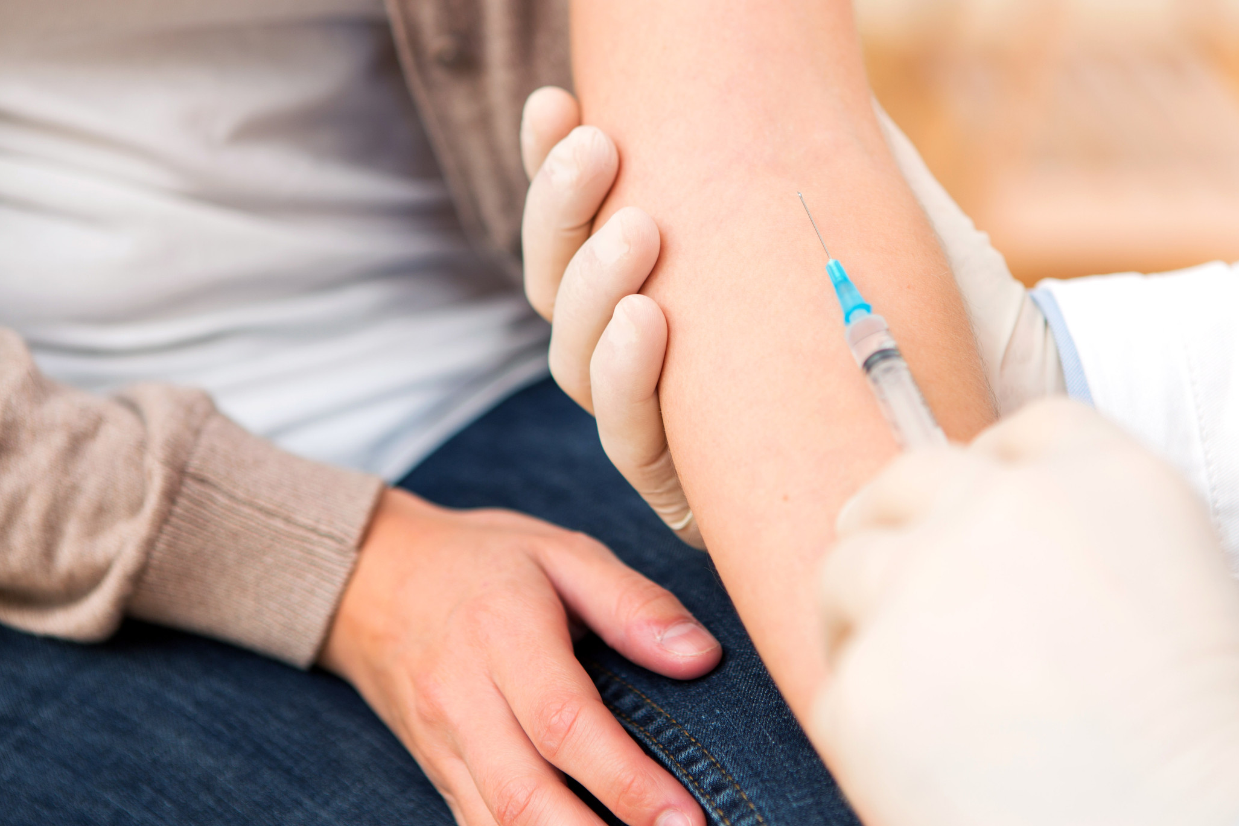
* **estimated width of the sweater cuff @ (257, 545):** 7.1 centimetres
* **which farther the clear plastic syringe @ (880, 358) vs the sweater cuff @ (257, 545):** the sweater cuff
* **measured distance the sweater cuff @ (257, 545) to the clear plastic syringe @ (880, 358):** 22.4 centimetres
